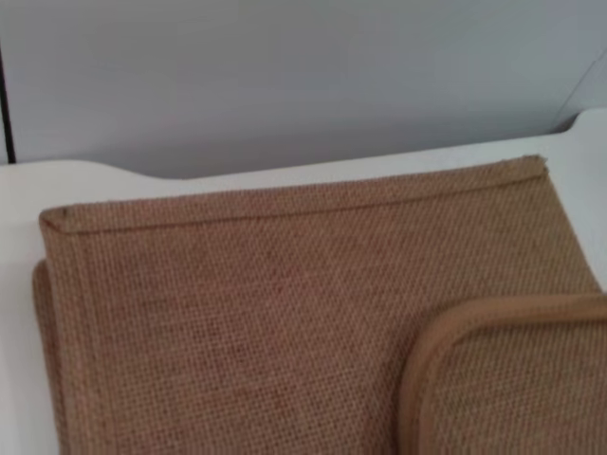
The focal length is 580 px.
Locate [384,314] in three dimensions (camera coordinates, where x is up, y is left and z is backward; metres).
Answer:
(-0.038, -0.039, -0.259)

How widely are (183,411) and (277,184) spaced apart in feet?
0.455

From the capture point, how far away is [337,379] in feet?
0.770

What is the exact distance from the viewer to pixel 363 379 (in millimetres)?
238

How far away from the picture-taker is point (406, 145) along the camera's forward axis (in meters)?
0.388

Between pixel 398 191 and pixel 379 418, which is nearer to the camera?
pixel 379 418

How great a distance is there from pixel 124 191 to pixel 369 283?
129 millimetres

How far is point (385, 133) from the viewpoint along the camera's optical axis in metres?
0.371

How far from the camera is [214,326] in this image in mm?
235

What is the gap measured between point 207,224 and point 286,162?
0.366 feet

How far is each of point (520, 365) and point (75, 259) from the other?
0.199 metres

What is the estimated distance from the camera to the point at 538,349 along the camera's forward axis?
0.271 metres

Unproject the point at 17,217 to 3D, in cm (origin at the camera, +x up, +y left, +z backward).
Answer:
(0.6, 12.5, -26.1)

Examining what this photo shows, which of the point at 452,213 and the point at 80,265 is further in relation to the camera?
the point at 452,213

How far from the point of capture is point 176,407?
21.3cm

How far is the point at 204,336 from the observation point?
0.232m

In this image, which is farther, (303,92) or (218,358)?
(303,92)

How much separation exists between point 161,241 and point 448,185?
0.501 feet

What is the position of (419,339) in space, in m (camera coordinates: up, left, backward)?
(-0.046, -0.051, -0.243)

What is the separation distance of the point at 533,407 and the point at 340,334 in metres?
0.090

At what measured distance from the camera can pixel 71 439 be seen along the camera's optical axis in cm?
19.8
